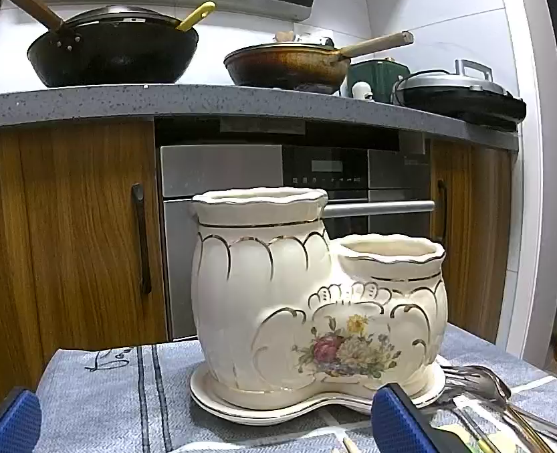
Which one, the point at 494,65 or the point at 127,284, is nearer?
the point at 127,284

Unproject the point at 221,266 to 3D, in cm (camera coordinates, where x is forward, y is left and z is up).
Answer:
(22.9, 3.2, -2.2)

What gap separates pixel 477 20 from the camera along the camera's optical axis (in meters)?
1.086

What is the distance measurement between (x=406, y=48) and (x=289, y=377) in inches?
56.49

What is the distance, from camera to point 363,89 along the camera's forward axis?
122.7 cm

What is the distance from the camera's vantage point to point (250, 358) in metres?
0.231

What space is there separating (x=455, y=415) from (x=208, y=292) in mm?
201

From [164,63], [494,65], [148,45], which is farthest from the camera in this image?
[494,65]

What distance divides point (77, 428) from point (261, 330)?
14.9cm

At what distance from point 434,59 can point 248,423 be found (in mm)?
1375

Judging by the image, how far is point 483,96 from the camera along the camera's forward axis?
85.5cm

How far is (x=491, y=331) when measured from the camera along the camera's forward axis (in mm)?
1128

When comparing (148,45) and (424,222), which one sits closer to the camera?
(148,45)

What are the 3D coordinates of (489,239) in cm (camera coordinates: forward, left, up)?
(104.4, -59.4, -2.0)

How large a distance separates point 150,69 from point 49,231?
40.7 centimetres

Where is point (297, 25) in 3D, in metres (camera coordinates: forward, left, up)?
(1.313, -0.090, 0.695)

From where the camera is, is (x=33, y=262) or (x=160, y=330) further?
(x=160, y=330)

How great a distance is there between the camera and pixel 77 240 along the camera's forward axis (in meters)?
0.497

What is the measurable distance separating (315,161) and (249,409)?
510 mm

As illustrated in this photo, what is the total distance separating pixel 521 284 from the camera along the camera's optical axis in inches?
42.71

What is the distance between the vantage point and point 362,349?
0.241 m

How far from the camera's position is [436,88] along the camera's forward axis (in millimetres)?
925

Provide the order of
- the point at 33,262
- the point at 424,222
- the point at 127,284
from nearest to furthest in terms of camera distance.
1. the point at 33,262
2. the point at 127,284
3. the point at 424,222
